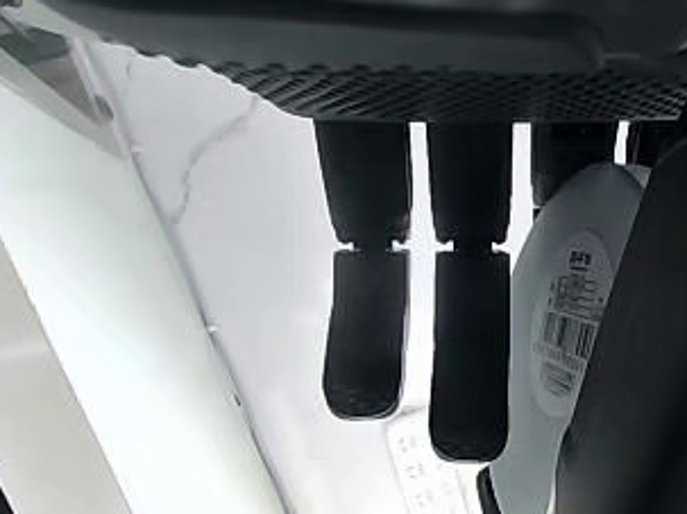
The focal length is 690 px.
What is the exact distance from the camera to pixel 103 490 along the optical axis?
30.3 centimetres

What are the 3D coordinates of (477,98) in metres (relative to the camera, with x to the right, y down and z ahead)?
(0.019, -0.023, 0.095)

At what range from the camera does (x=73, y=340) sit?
30.9 centimetres

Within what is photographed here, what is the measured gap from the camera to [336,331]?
0.511 feet

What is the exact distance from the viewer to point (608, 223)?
0.355 feet

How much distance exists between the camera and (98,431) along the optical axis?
29.8 centimetres

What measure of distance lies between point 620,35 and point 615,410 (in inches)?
1.55

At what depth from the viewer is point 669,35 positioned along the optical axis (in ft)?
0.18

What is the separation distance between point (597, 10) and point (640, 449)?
0.143ft

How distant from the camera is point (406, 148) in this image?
0.15 metres

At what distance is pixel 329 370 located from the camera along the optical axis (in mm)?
154

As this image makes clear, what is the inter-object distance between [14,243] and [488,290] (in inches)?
8.26

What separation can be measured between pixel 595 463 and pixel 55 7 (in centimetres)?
6.8

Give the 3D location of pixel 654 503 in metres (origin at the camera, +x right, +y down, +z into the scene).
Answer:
(0.031, 0.026, 0.065)

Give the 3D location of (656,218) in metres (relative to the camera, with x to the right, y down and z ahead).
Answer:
(0.031, -0.004, 0.064)

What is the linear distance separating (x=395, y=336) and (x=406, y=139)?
0.143 ft

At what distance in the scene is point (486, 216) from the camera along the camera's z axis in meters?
0.15

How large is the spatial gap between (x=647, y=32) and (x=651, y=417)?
0.04 metres
